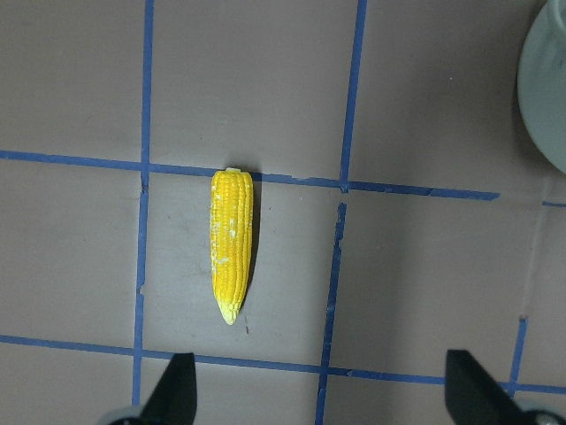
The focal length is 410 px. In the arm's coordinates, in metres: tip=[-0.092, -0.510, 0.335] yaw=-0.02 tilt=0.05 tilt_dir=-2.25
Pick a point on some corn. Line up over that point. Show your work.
Corn: pixel (233, 186)
Spot straight below the gripper: (303, 221)
Error right in the picture ≈ -0.080 m
Error up in the picture ≈ 0.045 m
Picture right, in the arm's axes = (cos(yaw), sin(yaw)) = (cos(-0.02), sin(-0.02)) = (1.000, -0.020)
Picture up, in the arm's axes = (-sin(yaw), cos(yaw)) = (0.020, 1.000)
Move = error right × picture right + error up × picture up = -0.080 × (1.000, -0.020) + 0.045 × (0.020, 1.000) = (-0.079, 0.047) m
Goal = tip + move = (-0.092, -0.510) + (-0.079, 0.047) = (-0.171, -0.463) m
Length of the move = √((-0.079)² + 0.047²) = 0.092 m
Lined up before the move (within 0.02 m)? 0.092 ≥ 0.02, so no
